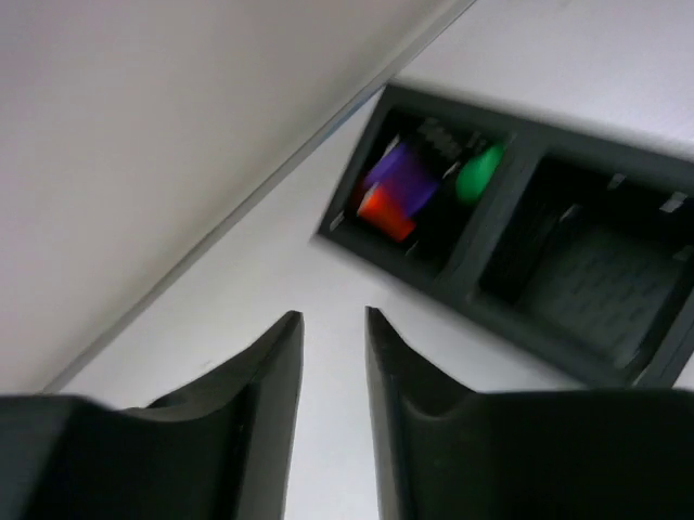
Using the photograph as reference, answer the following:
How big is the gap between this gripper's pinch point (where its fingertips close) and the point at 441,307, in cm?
8.1

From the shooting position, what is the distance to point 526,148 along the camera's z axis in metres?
0.202

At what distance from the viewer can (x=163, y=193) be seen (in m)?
0.441

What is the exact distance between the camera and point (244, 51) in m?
0.350

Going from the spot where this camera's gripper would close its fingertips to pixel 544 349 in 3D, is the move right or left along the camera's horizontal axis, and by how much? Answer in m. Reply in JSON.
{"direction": "right", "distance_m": 0.090}

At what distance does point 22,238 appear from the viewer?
0.409 m

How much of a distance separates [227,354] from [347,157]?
0.808ft

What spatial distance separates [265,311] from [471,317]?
28.5 cm

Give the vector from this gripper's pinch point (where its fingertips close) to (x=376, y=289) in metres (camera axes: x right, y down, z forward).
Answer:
(0.030, 0.004, 0.233)

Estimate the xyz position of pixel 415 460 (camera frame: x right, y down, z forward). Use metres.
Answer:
(0.008, 0.024, 0.051)

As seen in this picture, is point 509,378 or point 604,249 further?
point 509,378

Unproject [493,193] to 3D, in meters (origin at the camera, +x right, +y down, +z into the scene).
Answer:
(0.070, -0.034, 0.207)

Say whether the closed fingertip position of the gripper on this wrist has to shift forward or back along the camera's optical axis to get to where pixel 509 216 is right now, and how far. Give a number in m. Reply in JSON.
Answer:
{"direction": "forward", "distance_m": 0.052}

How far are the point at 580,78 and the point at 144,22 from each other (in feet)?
1.047

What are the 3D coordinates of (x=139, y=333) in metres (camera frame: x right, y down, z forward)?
(-0.275, 0.092, 0.559)

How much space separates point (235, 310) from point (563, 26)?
400 millimetres

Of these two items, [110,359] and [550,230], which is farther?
[110,359]

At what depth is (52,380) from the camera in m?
0.661

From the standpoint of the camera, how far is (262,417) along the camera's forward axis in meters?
0.083

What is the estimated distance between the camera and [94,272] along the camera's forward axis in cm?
49.6

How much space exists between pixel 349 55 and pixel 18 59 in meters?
0.257

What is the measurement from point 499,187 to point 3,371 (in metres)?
0.693

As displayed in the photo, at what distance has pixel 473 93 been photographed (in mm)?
361

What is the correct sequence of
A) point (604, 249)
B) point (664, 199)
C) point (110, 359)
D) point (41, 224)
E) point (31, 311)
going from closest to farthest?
point (664, 199) → point (604, 249) → point (41, 224) → point (31, 311) → point (110, 359)

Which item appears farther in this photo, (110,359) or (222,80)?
(110,359)

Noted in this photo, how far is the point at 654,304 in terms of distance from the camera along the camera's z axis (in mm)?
259

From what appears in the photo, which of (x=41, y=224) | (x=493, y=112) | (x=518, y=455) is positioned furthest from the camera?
(x=41, y=224)
